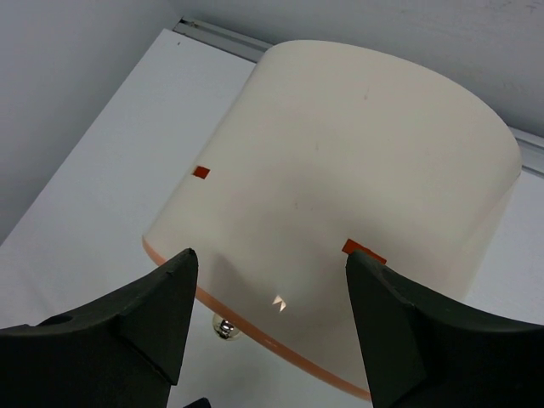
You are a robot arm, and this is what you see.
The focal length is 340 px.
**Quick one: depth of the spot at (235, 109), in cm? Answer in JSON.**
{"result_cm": 22.3}

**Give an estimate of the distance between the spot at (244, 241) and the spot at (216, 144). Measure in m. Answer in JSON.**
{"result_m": 0.077}

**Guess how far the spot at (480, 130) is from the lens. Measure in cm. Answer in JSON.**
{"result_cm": 17.6}

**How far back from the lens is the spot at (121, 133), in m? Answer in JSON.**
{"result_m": 0.615}

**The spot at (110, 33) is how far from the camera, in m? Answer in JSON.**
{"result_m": 0.684}

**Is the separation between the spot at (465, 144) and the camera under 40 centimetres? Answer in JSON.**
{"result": true}

